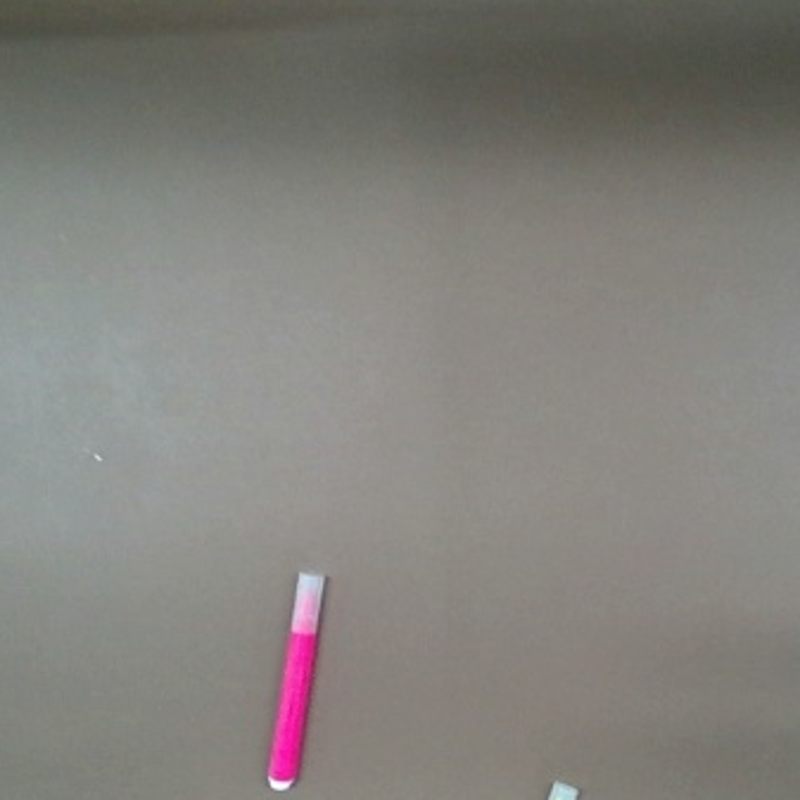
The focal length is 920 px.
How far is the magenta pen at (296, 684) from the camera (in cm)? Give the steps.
Physical size ≈ 13.3 cm
Edges: (281, 790), (312, 576)
Size in pixels = √((312 − 281)² + (790 − 576)²) = 216 px
Depth = focal length × physical size ÷ size in pixels = 920 × 13.3 ÷ 216 = 56.6 cm
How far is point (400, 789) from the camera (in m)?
0.566
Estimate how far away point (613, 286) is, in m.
0.559
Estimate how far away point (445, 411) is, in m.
0.561
